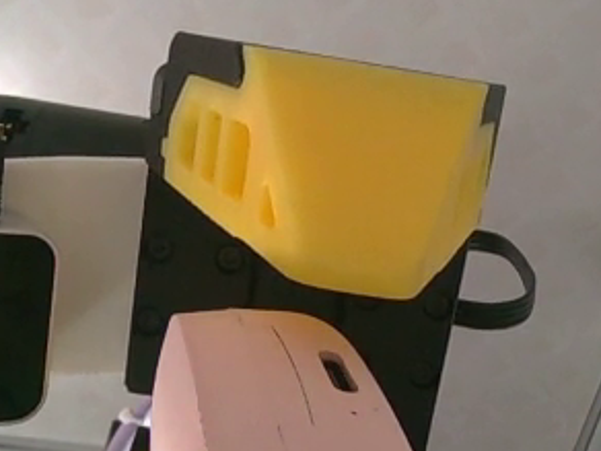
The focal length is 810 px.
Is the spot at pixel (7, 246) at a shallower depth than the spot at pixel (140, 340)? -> Yes
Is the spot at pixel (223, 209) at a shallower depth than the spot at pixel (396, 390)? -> Yes
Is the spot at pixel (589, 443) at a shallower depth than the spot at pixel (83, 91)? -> No
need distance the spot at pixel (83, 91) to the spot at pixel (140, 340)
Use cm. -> About 53.9 centimetres
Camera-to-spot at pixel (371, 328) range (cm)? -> About 18.7 centimetres
